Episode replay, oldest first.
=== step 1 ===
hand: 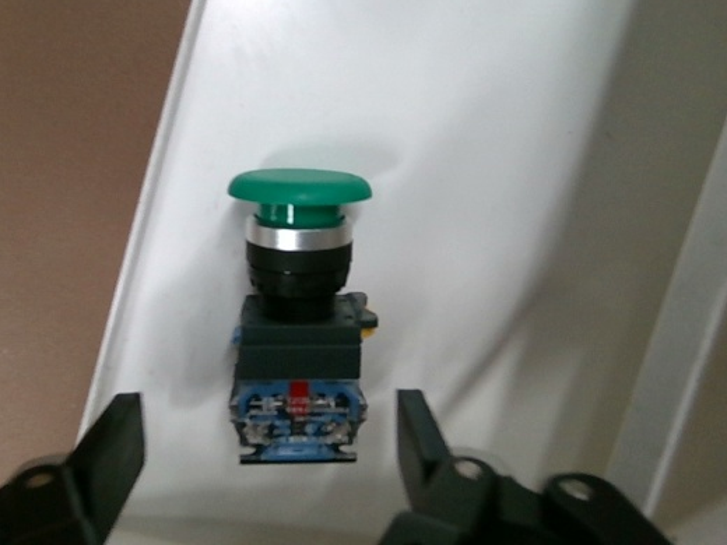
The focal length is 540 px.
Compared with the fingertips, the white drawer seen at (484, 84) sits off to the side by 8.7 centimetres right.
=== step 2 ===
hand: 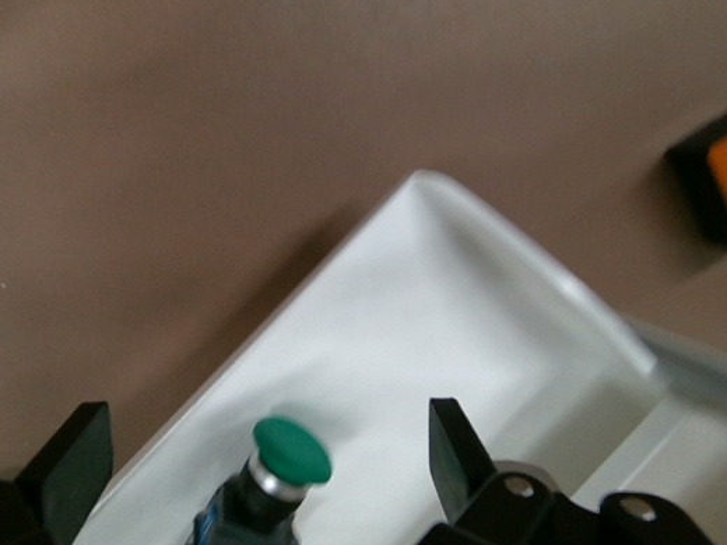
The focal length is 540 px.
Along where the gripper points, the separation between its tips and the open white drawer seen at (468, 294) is 9.5 centimetres.
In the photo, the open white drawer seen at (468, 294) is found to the right of the gripper.
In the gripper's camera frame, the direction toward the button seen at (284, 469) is down.
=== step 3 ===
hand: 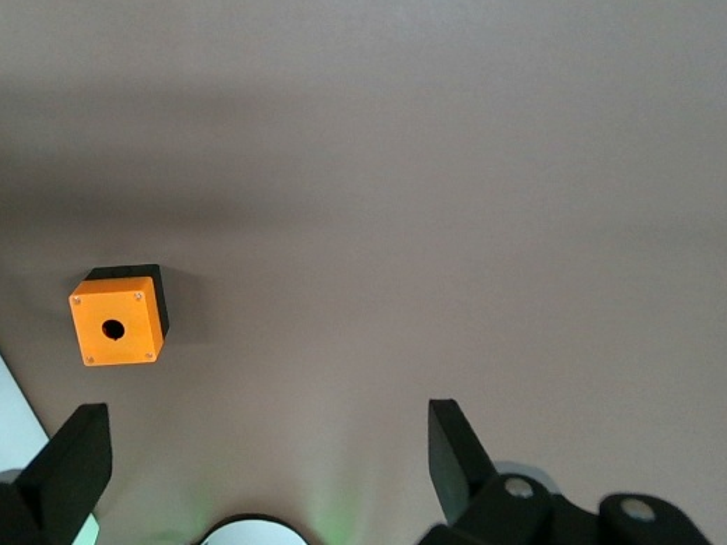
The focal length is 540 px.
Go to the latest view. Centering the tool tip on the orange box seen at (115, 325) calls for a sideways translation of 17.1 centimetres left.
